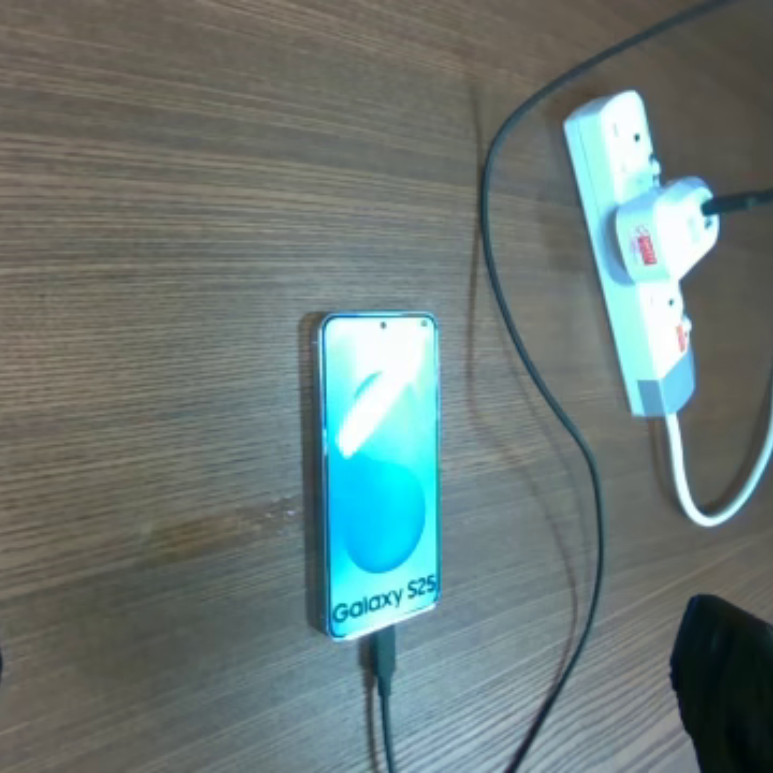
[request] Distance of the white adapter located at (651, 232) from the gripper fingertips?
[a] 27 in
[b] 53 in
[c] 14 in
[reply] c
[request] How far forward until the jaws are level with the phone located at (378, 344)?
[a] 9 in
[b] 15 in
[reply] a
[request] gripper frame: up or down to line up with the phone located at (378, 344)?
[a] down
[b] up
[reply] a
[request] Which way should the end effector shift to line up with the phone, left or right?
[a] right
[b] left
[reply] a
